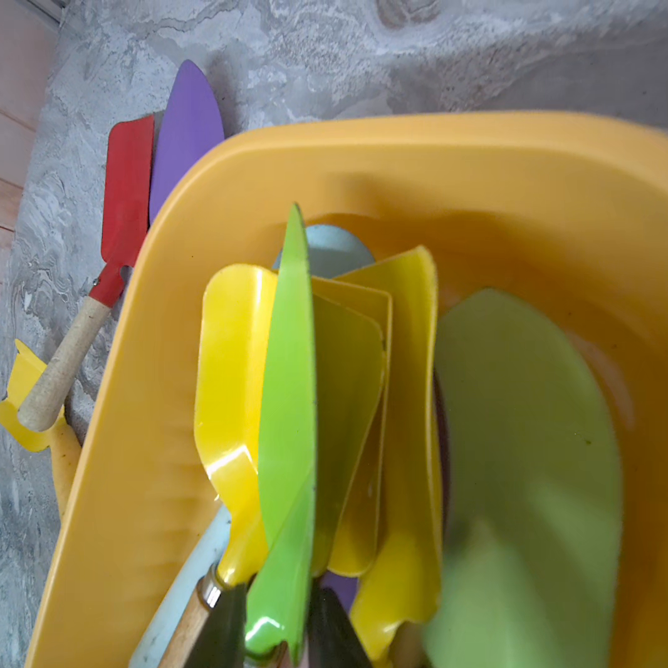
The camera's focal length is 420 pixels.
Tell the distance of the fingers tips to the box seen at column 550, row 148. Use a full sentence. The box seen at column 550, row 148 sits 98mm from the gripper's fingertips.
